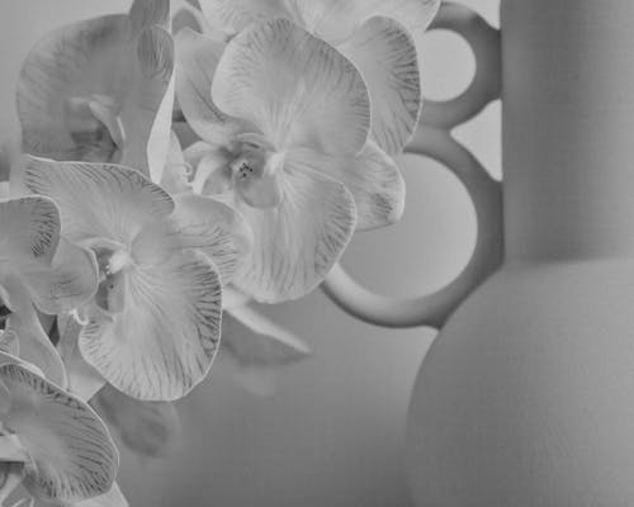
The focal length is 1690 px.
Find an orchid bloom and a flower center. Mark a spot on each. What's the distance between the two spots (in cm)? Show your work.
Orchid bloom: pixel (285, 148), depth ~ 60.4 cm
Flower center: pixel (258, 175), depth ~ 60.1 cm
Offset in the image plane ~ 1.4 cm
Depth offset = 60.4 - 60.1 = 0.3 cm
Straight-line distance = sqrt(offset in the image plane**2 + depth offset**2) = sqrt(1.4**2 + 0.3**2) = 1.4 cm
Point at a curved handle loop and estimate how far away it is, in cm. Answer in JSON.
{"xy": [464, 279], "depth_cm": 70.2}
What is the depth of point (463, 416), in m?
0.62
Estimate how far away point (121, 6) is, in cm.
73.1
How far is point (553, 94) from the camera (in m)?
0.65
